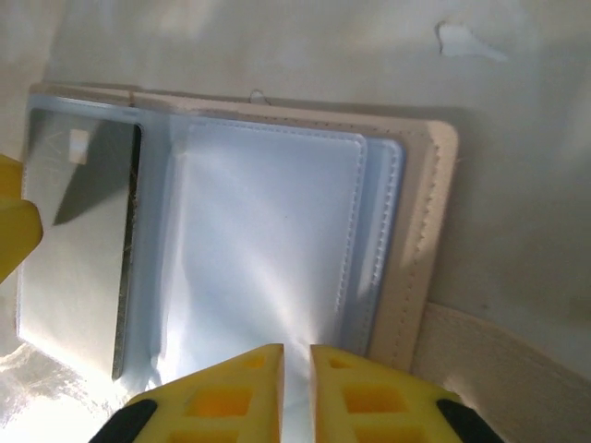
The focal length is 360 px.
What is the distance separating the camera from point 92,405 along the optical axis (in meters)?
0.148

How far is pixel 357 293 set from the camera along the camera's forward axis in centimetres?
9.1

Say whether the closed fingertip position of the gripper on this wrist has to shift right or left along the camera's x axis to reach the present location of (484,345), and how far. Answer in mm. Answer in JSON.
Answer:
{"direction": "right", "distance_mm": 43}

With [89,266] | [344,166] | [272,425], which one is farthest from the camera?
[89,266]

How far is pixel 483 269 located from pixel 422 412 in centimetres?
3.7

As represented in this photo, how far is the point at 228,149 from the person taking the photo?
99 mm

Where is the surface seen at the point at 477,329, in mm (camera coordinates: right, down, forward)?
(42, 24, 84)

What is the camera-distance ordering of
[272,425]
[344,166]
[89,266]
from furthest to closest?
[89,266]
[344,166]
[272,425]

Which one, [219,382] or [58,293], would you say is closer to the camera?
[219,382]

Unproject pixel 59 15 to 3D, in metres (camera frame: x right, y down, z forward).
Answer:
(-0.088, -0.078, 0.134)

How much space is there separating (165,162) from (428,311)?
84 millimetres

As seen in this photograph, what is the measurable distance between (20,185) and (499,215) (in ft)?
0.538

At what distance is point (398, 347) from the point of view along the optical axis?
0.090 m

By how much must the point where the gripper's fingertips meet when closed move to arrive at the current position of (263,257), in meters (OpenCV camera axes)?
(-0.009, -0.026, 0.006)

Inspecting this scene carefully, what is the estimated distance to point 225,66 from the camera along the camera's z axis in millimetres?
106

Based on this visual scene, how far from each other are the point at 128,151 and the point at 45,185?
43 mm

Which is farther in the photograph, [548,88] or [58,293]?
[58,293]

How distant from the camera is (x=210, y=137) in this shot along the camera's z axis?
0.102 metres

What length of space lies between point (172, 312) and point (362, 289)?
63 mm

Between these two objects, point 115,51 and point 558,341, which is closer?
point 558,341

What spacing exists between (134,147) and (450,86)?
0.089 metres

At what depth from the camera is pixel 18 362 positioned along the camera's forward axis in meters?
0.169

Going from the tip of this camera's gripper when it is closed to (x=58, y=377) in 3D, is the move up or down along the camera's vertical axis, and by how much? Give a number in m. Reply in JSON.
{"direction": "down", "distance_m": 0.031}

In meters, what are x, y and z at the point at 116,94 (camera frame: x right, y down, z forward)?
(-0.062, -0.046, 0.125)

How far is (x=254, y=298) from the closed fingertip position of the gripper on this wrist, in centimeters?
2.1

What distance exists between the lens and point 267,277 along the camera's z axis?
3.92 inches

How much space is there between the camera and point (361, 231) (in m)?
0.088
